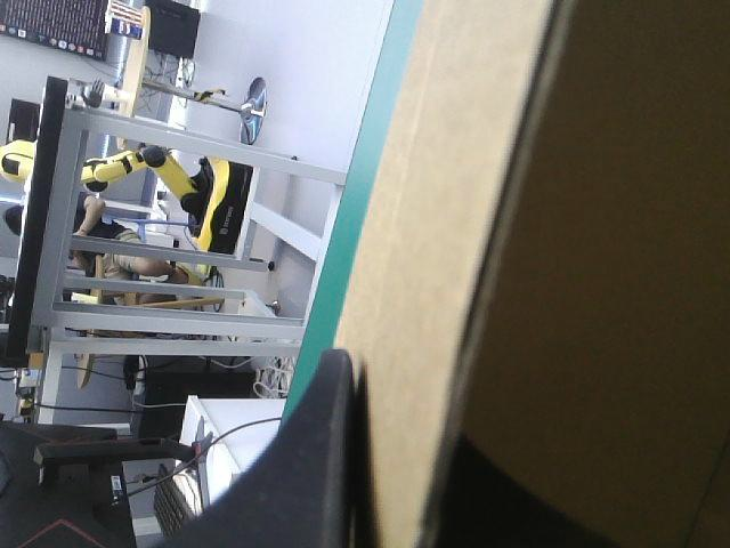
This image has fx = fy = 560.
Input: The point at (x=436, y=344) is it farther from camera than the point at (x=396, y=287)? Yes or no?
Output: No.
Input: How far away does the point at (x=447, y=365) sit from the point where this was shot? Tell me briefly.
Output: It's 7.2 cm away.
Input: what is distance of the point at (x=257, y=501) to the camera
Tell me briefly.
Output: Maybe 6.8 cm.
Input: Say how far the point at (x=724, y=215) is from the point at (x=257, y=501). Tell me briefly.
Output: The distance is about 6.7 cm.
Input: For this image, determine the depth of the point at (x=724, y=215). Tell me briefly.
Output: Somewhere near 7.1 cm.
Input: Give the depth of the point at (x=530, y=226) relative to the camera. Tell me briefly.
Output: About 6.9 cm.
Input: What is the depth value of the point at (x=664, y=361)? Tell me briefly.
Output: Around 7.5 cm.
